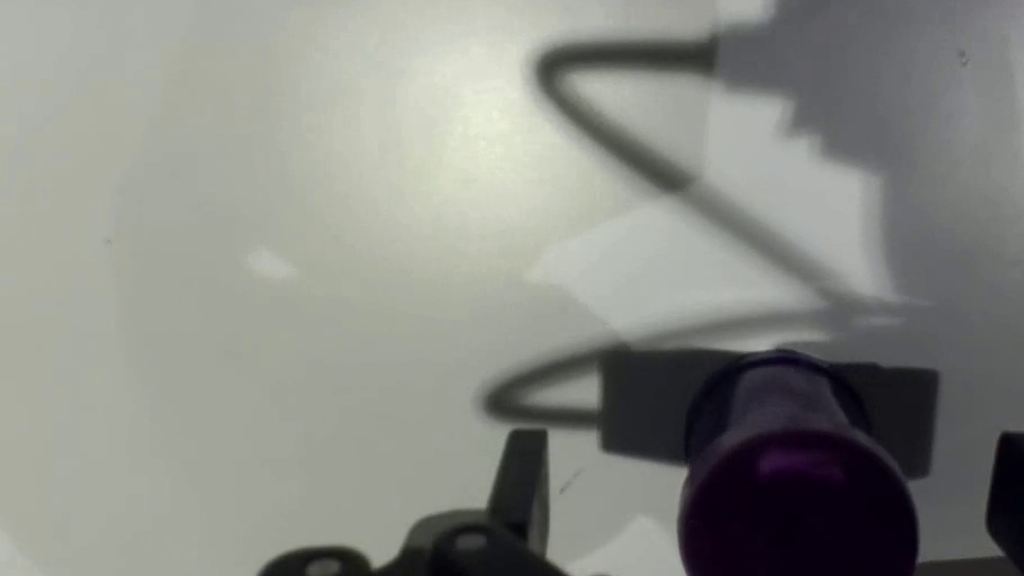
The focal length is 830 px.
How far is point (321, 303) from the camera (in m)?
0.216
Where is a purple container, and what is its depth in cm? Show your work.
Pixel: (796, 506)
Opposite edges: (682, 495), (909, 495)
Apparent size = 909 − 682 = 227 px
True size ≈ 4.2 cm
Depth = focal length × true size / apparent size = 830 × 4.2 / 227 = 15.4 cm
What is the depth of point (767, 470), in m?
0.155
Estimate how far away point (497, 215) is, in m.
0.204
